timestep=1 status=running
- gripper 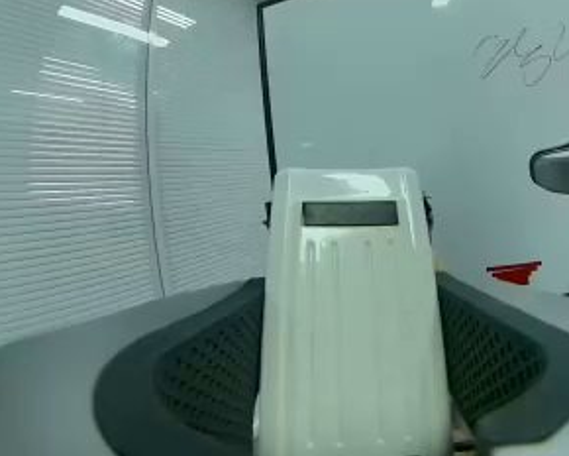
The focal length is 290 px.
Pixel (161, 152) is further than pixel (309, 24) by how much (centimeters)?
About 44.0 cm.
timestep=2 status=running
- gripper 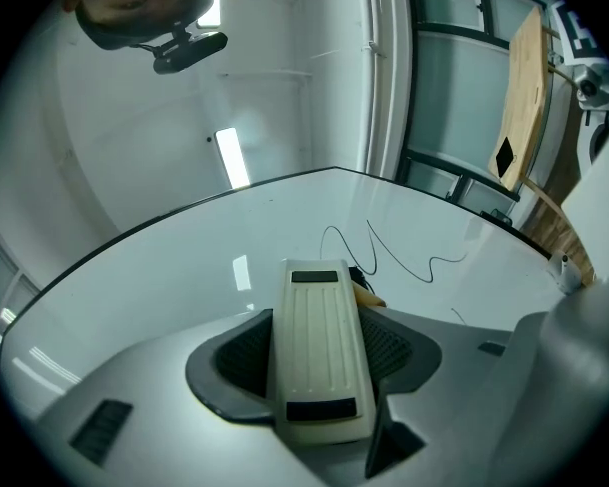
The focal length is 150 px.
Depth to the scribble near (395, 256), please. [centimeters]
About 15.9 cm.
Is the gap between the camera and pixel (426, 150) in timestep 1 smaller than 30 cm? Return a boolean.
False
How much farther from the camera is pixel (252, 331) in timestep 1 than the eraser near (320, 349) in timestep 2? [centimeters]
2.4 cm.
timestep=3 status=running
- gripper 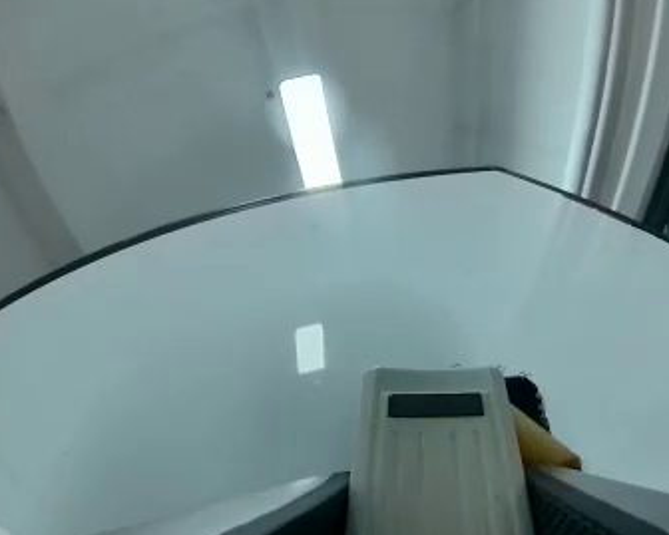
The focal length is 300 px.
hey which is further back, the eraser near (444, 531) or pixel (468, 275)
Pixel (468, 275).
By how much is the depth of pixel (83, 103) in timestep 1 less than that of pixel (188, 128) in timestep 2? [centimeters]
34.0 cm.
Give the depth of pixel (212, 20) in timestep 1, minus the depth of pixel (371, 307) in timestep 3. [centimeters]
101.0 cm.
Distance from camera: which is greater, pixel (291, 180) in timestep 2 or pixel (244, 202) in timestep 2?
Pixel (291, 180) in timestep 2.
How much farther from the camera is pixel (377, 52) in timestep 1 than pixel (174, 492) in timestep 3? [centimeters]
50.3 cm.
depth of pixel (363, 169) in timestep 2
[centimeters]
About 156.3 cm.
